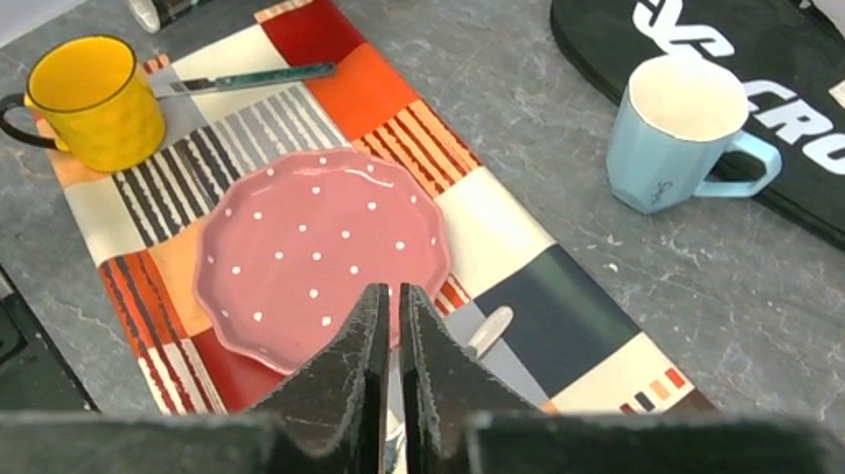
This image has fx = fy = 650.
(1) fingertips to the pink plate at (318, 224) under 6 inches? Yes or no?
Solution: no
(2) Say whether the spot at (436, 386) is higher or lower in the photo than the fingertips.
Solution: lower
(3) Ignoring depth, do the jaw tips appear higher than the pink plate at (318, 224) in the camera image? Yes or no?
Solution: no
